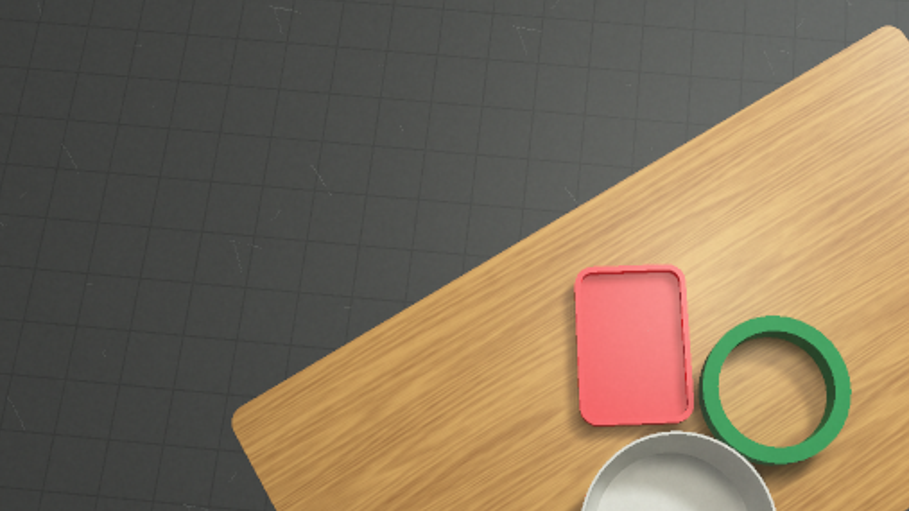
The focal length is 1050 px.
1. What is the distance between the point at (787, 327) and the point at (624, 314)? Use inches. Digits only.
4.3
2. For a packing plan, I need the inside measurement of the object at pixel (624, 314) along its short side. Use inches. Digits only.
2.7
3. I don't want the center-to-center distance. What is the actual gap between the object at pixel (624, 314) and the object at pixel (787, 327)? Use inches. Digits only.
0.2
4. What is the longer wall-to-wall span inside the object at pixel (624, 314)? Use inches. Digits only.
3.9
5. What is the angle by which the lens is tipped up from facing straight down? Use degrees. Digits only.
16
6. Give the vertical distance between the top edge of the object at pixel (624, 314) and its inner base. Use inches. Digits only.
0.3
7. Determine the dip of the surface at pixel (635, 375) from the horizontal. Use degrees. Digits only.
0
